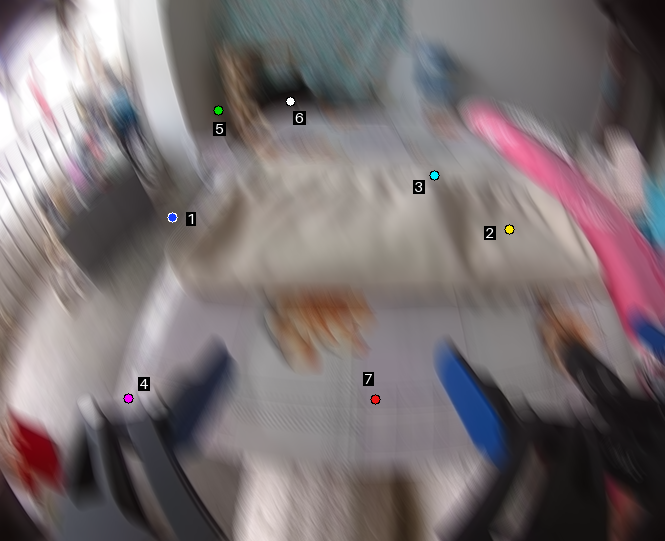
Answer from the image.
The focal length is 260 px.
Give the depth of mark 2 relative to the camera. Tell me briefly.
Its depth is about 244 millimetres.
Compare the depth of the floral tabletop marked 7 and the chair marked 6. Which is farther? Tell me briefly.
The chair, it's more distant.
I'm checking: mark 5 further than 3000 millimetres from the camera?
No.
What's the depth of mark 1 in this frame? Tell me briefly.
About 1170 millimetres from the camera.
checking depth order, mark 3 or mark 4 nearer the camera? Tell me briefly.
I'd say mark 4.
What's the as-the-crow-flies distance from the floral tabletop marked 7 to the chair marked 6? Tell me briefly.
About 1301 millimetres apart.
